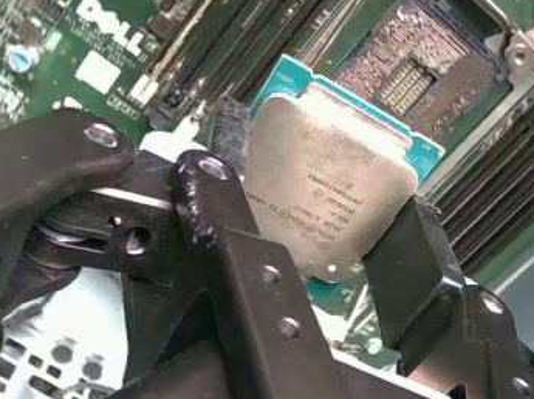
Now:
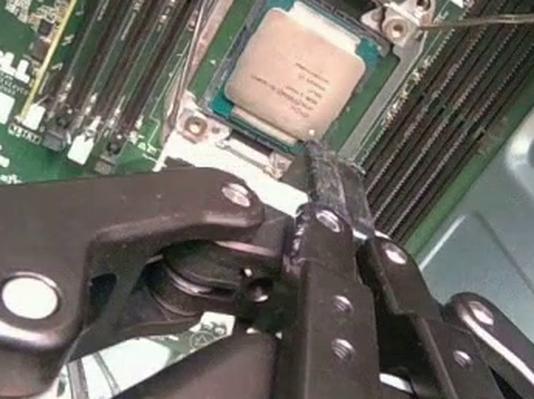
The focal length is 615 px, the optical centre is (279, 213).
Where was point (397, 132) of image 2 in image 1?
[495, 159]
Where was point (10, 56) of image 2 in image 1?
[125, 26]
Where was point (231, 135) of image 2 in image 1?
hidden
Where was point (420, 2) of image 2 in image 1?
out of view
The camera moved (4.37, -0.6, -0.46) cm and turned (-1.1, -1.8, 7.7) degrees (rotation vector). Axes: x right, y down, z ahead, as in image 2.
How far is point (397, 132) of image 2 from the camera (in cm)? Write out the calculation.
In image 1: (495, 159)
Lens distortion: small
Corrected for the turn = (495, 159) rotated by (1.1, 1.8, -7.7) degrees = (507, 116)
Shift in x = 507 - 397 = 110 px
Pixels from centre = 507 - 279 = 228 px
Depth = (focal length × move right - pixels from centre × move ahead) / shift = (615 × 4.37 - 228 × (-0.46)) / 110 = (2687.55 - (-104.88)) / 110 = 2792.43 / 110 = 25.4 cm
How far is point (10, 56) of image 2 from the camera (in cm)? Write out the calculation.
In image 1: (125, 26)
Lens distortion: small
Corrected for the turn = (125, 26) rotated by (1.1, 1.8, -7.7) degrees = (120, 36)
Shift in x = 120 - 10 = 110 px
Pixels from centre = 120 - 279 = -159 px
Depth = (focal length × move right - pixels from centre × move ahead) / shift = (615 × 4.37 - (-159) × (-0.46)) / 110 = (2687.55 - 73.14) / 110 = 2614.41 / 110 = 23.8 cm
